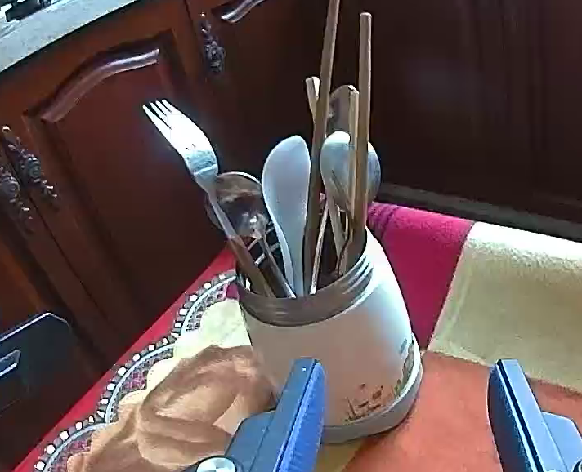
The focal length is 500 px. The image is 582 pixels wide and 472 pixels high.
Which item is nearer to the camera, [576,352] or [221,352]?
[576,352]

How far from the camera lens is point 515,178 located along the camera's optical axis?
42.27 inches

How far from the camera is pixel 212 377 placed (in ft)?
1.33

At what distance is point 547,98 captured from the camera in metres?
0.90

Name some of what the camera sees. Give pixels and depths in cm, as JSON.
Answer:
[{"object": "white spoon", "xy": [286, 182], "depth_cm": 30.3}, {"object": "metal fork", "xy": [186, 149], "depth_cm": 28.2}, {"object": "white ceramic utensil holder", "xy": [342, 345], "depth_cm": 27.1}]

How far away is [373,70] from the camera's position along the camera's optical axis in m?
1.14

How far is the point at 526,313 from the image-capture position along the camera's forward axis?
12.70 inches

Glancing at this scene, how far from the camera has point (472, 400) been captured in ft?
1.03

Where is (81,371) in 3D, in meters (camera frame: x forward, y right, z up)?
(0.843, -0.391, -0.239)

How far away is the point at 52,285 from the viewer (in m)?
0.77

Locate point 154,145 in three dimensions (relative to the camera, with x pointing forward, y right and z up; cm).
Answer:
(87.3, -24.9, 15.9)

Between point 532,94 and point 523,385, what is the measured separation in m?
0.98

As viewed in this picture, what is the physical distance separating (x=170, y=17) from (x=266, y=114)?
1.046ft

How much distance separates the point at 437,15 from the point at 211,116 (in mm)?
506

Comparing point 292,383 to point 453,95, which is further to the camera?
point 453,95

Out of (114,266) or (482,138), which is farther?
(482,138)

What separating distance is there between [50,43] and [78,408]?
1.763ft

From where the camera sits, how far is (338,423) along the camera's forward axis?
305 millimetres
